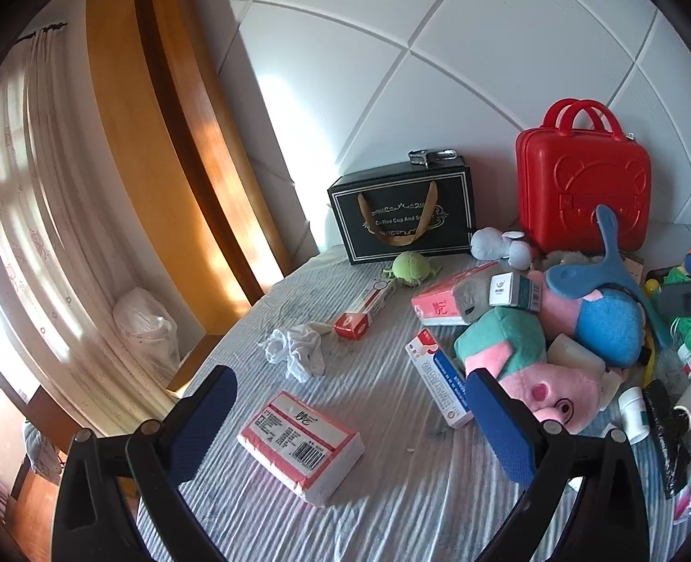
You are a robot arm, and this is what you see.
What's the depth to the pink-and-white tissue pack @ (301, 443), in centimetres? 24.1 cm.
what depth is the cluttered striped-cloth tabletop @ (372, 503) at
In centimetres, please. 21.1 cm.
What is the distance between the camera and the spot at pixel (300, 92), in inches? 20.6 in.
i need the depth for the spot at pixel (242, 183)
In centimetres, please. 58.6 cm.
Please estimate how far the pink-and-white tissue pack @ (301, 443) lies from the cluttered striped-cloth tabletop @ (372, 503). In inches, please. 3.8 in.
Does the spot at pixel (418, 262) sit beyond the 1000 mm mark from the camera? Nope.
